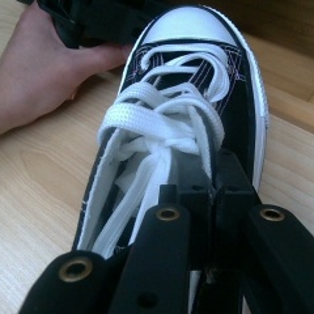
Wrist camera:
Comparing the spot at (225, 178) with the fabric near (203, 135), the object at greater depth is the fabric near (203, 135).
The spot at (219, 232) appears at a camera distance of 3in.
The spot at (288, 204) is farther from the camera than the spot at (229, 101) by 2in.
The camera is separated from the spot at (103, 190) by 5in.
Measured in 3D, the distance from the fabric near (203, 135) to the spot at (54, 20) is 8in.
